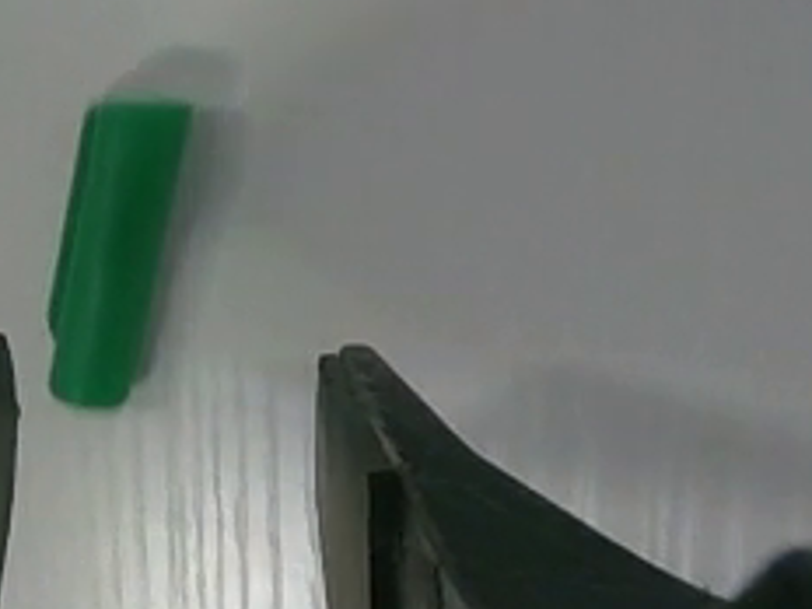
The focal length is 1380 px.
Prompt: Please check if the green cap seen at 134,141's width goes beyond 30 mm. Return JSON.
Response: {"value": false}

